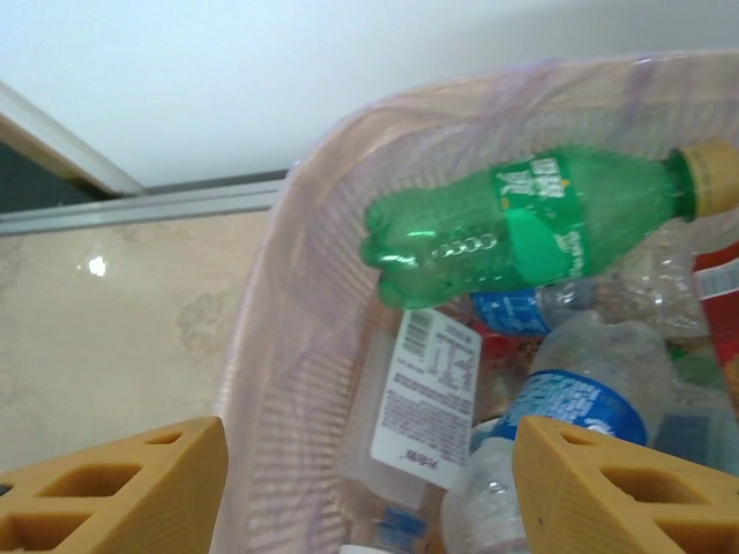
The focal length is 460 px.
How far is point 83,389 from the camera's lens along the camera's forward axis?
1.897 feet

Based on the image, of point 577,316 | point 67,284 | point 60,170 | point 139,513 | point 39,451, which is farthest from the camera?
point 60,170

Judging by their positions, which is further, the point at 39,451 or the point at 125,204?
the point at 125,204

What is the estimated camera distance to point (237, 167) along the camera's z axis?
2.286 ft

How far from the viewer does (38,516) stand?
5.9 centimetres

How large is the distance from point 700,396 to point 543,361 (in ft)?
0.234

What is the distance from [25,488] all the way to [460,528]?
0.157 m

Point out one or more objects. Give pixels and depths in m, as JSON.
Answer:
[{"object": "green bottle", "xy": [520, 231], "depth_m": 0.192}, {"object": "white label", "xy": [422, 404], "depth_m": 0.231}]

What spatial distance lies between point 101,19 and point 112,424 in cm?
45.3

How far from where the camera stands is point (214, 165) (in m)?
0.697

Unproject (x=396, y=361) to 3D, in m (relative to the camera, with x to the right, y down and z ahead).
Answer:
(0.015, 0.046, 0.236)

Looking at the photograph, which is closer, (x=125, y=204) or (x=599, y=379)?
(x=599, y=379)

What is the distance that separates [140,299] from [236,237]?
0.511 feet

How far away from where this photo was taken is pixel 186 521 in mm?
77

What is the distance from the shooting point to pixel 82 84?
1.840ft

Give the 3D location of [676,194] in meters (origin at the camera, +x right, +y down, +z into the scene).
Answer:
(0.129, -0.033, 0.188)

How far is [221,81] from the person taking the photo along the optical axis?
1.743 feet

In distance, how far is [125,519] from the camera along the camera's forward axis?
0.058 m
